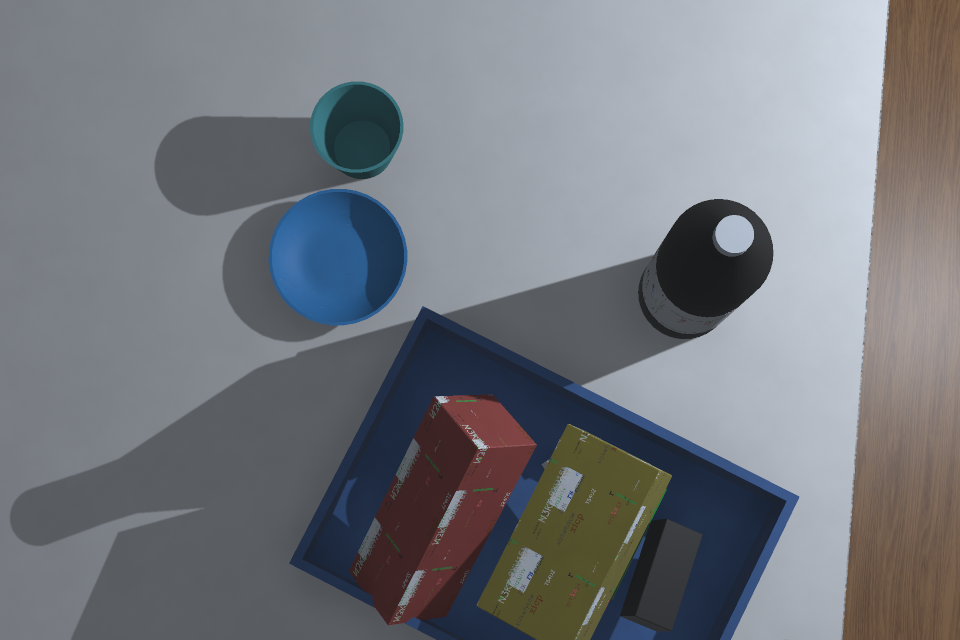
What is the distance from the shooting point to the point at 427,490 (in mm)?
1473

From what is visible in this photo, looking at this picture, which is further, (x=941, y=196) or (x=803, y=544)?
(x=941, y=196)

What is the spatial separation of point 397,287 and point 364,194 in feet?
0.309

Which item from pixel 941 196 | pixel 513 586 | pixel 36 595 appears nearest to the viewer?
pixel 513 586

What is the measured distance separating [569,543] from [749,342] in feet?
0.962

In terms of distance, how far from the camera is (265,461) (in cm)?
161.9

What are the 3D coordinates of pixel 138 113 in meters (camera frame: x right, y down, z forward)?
(-0.330, -0.199, 1.662)

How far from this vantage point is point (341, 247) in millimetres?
1643

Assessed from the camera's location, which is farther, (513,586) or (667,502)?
(667,502)

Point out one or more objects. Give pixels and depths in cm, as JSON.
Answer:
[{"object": "cup", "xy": [357, 128], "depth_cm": 165.8}, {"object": "bowl", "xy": [338, 257], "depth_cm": 164.1}]

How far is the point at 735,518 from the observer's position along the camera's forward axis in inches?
63.49

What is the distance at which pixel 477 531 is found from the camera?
59.08 inches

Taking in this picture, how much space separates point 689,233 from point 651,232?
0.864 feet

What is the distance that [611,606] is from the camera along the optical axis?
1601 mm

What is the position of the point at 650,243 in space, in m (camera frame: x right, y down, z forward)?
(0.163, -0.073, 1.650)

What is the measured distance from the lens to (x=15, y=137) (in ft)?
5.440

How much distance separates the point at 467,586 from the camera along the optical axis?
1.602 meters

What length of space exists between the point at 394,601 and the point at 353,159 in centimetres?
42.9
